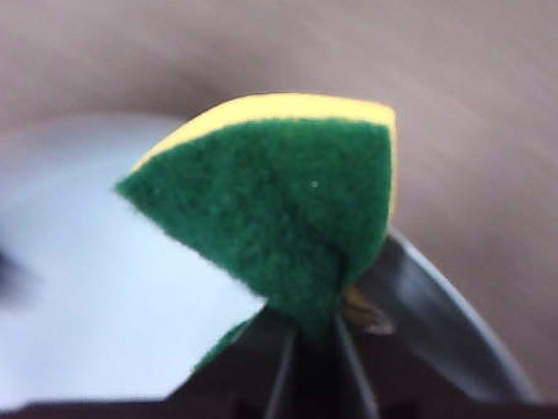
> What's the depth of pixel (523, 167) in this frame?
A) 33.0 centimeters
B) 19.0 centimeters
A
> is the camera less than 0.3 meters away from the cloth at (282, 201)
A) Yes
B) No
A
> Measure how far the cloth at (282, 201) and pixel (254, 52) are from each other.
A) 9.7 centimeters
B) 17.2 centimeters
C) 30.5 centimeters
C
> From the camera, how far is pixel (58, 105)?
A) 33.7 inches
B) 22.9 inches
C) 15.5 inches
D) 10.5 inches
C
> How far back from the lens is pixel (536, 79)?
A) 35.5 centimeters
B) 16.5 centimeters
A
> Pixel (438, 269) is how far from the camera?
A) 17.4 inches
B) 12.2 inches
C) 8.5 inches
B
